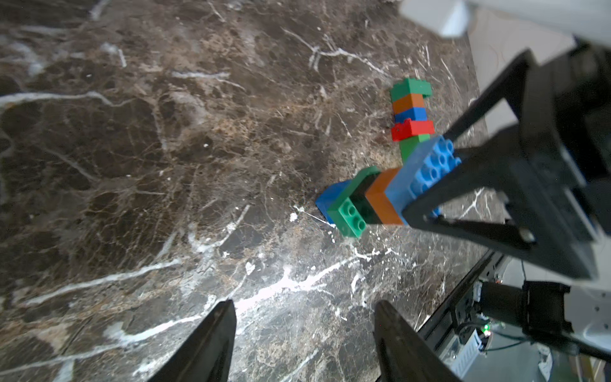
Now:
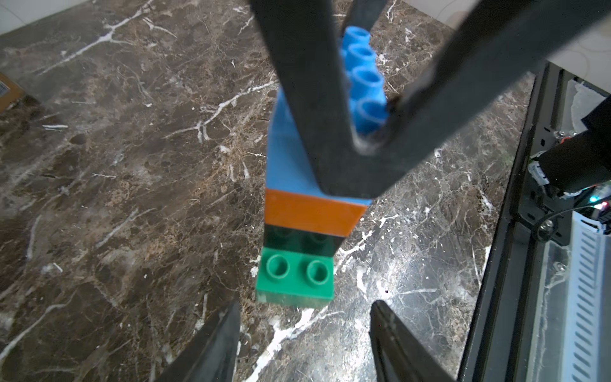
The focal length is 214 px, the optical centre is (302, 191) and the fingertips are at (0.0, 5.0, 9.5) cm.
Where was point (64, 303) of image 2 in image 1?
[112, 102]
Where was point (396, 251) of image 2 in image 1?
[384, 278]
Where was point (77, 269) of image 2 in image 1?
[142, 79]
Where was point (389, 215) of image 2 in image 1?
[394, 250]
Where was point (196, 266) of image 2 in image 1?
[252, 174]
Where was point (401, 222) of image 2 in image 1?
[397, 261]
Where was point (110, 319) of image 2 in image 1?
[153, 159]
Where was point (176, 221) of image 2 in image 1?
[256, 119]
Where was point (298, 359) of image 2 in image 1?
[288, 310]
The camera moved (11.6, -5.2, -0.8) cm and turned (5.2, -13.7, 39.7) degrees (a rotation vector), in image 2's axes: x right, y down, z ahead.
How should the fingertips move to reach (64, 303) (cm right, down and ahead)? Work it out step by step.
In image 1: (112, 102)
Lens distortion: small
Corrected for the turn = (112, 102) rotated by (-5.2, 13.7, -39.7) degrees = (183, 236)
Shift in x = 183 - 64 = 119 px
Pixels from centre = 183 - 302 = -119 px
Depth = (focal length · move right - pixels from centre · move ahead) / shift = (214 · 11.6 - (-119) · (-0.8)) / 119 = (2482.4 - 95.2) / 119 = 2387.2 / 119 = 20.1 cm
Right of the camera ≈ -22.5 cm
Down from the camera ≈ 9.8 cm
From the fingertips = (right, down, depth) - fingertips = (-22.5, 9.8, 20.1) - (0.0, 5.0, 9.5) = (-22.5, 4.8, 10.6) cm
Is that point where the fingertips would close? no
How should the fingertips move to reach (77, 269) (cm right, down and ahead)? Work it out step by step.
In image 1: (142, 79)
Lens distortion: small
Corrected for the turn = (142, 79) rotated by (-5.2, 13.7, -39.7) degrees = (189, 206)
Shift in x = 189 - 77 = 112 px
Pixels from centre = 189 - 302 = -113 px
Depth = (focal length · move right - pixels from centre · move ahead) / shift = (214 · 11.6 - (-113) · (-0.8)) / 112 = (2482.4 - 90.4) / 112 = 2392 / 112 = 21.4 cm
Right of the camera ≈ -22.6 cm
Down from the camera ≈ 7.3 cm
From the fingertips = (right, down, depth) - fingertips = (-22.6, 7.3, 21.4) - (0.0, 5.0, 9.5) = (-22.6, 2.3, 11.9) cm
Is that point where the fingertips would close? no
